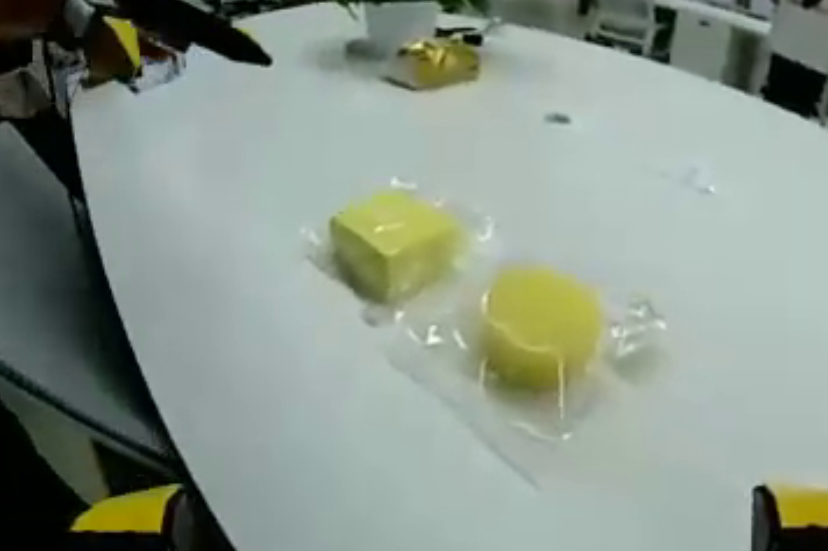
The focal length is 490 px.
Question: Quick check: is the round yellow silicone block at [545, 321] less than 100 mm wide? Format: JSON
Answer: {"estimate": true}

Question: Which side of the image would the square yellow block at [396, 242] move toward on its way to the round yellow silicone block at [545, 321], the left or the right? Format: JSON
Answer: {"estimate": "right"}

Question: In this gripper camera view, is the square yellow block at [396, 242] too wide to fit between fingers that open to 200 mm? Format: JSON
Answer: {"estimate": false}

